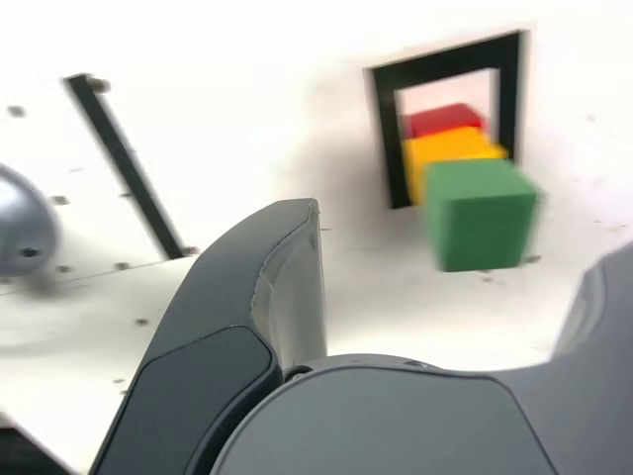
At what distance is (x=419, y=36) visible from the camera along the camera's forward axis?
0.767 ft

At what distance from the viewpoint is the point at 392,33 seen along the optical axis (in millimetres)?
232

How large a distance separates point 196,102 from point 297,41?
0.251 ft

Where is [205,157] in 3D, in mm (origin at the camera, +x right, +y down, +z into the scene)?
(-77, -57, 276)

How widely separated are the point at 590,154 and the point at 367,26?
0.616 ft

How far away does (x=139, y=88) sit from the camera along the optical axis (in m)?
0.25

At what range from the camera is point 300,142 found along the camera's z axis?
270 mm

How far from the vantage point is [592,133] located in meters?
0.27

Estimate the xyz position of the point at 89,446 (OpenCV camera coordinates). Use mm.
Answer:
(-286, 267, 488)

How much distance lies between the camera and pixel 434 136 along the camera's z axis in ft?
0.75

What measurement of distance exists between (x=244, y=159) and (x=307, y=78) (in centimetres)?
7.1

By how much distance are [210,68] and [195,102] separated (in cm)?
2.4

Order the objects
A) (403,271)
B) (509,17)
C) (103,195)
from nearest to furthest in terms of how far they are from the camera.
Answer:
(509,17), (103,195), (403,271)

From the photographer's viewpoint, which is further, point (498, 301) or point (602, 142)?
point (498, 301)

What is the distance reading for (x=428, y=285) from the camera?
34.5 centimetres

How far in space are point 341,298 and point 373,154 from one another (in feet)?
0.45

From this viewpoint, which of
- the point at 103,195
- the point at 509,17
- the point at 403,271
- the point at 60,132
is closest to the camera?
the point at 509,17

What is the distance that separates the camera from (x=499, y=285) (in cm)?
34.6

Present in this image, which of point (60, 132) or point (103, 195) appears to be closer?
point (60, 132)

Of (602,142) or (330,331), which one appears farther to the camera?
(330,331)

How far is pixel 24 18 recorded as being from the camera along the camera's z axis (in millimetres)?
226

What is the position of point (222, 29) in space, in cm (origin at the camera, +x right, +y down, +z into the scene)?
(-5.5, -12.5, 23.0)

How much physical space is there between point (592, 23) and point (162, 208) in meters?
0.31
